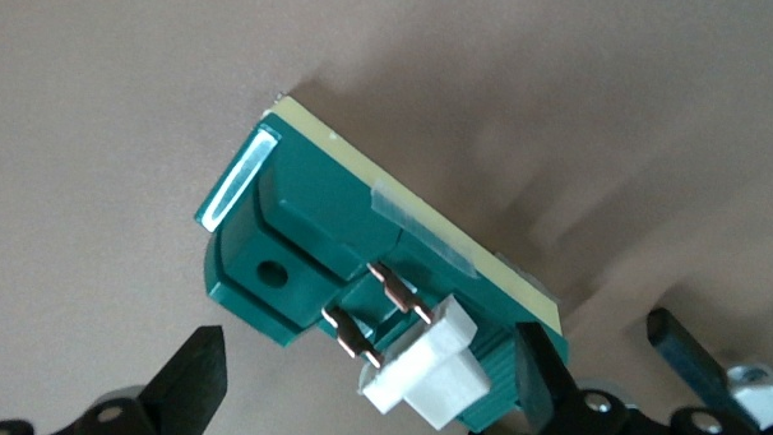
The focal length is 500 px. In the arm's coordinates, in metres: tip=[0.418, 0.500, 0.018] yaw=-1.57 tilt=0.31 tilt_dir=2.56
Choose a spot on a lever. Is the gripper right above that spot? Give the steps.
Lever: at (426, 374)
Spot straight below the gripper: (371, 332)
Offset right in the image ~ 0.022 m
Offset up in the image ~ 0.006 m (measured parallel to the ground, though from here the point appears below the landing spot)
Image right, in the arm's axes = (cos(yaw), sin(yaw)) = (cos(-1.57), sin(-1.57)) = (0.001, -1.000)
Image up, in the arm's axes = (-sin(yaw), cos(yaw)) = (1.000, 0.001)
Move = offset right * image right + offset up * image up = 0.022 * (0.001, -1.000) + 0.006 * (1.000, 0.001) = (0.006, -0.022) m
Goal = tip + move = (0.418, 0.500) + (0.006, -0.022) = (0.424, 0.478) m
Distance to move = sqrt(0.006**2 + (-0.022)**2) = 0.023 m
Lined up (within 0.02 m)? 0.023 >= 0.02, so no
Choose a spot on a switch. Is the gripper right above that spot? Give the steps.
Switch: at (350, 240)
Spot straight below the gripper: (371, 332)
Offset right in the image ~ 0.001 m
Offset up in the image ~ 0.047 m
Image right, in the arm's axes = (cos(yaw), sin(yaw)) = (cos(-1.57), sin(-1.57)) = (0.001, -1.000)
Image up, in the arm's axes = (-sin(yaw), cos(yaw)) = (1.000, 0.001)
Move = offset right * image right + offset up * image up = 0.001 * (0.001, -1.000) + 0.047 * (1.000, 0.001) = (0.047, -0.001) m
Goal = tip + move = (0.418, 0.500) + (0.047, -0.001) = (0.465, 0.499) m
Distance to move = sqrt(0.047**2 + (-0.001)**2) = 0.047 m
Lined up (within 0.02 m)? 0.047 >= 0.02, so no
